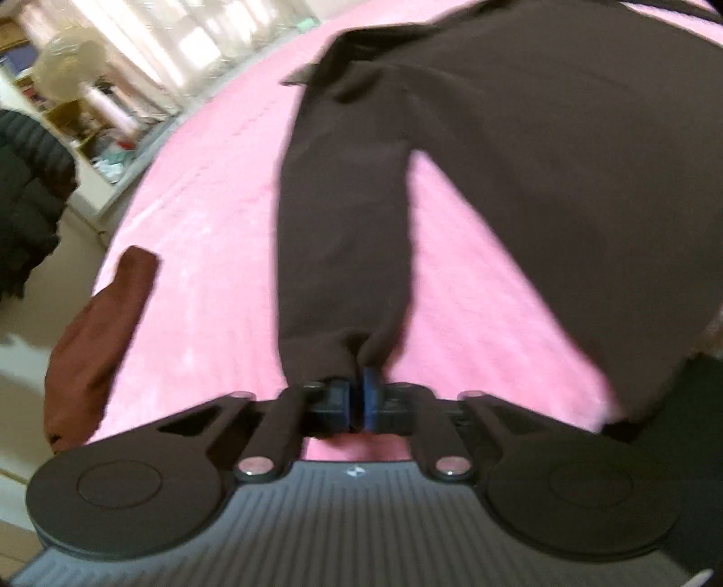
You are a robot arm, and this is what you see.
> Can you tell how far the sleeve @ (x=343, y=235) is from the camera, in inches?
8.1 in.
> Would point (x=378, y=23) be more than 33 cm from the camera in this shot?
Yes.
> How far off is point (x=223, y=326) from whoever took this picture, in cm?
23.6 cm.
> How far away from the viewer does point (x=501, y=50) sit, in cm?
27.3 cm.
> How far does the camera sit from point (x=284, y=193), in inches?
10.8 in.
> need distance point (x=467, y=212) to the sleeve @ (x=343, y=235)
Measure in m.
0.077 m.
